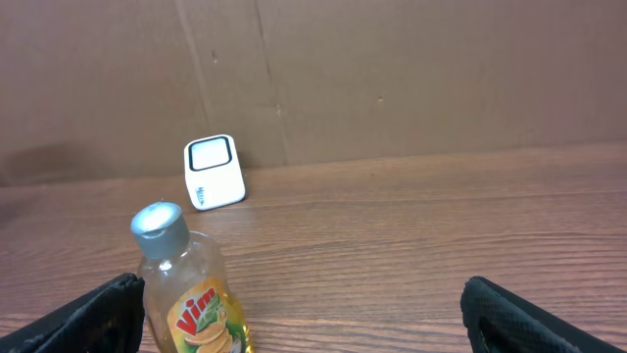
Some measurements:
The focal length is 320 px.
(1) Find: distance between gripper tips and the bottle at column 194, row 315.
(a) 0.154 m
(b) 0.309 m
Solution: a
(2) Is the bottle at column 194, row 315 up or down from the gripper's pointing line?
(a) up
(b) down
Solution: b
